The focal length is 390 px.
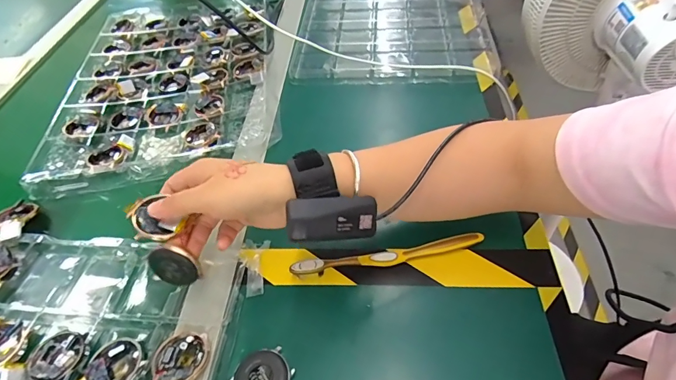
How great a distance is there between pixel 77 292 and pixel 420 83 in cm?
47.8

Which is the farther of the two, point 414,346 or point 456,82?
point 456,82

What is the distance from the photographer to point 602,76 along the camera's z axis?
669mm

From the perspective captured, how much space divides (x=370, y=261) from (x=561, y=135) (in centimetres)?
18.9

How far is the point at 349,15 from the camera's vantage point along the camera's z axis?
68.8 centimetres

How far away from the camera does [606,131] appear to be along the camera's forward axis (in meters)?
0.254

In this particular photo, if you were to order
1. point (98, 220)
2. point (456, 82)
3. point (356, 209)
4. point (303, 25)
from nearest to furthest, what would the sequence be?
point (356, 209) → point (98, 220) → point (456, 82) → point (303, 25)

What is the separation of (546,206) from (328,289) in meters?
0.204

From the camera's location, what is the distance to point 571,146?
27.3 centimetres

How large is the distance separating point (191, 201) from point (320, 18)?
49.8 cm

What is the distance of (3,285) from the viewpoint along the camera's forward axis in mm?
396

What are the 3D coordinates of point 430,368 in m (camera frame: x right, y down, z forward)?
(0.075, 0.144, 0.318)

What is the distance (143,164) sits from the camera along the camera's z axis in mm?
487

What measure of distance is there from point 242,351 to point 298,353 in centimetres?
4.7

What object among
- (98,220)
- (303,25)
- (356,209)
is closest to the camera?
(356,209)

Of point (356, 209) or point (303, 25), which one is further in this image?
point (303, 25)

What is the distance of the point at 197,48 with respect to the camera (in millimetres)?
674

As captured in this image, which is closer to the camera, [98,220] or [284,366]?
[284,366]

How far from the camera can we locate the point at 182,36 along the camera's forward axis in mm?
700

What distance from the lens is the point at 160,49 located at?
670 millimetres

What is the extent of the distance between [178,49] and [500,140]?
572mm

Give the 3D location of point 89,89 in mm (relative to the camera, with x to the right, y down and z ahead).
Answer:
(-377, -152, 605)

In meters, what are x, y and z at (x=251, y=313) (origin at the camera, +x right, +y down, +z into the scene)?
(-0.076, 0.110, 0.352)
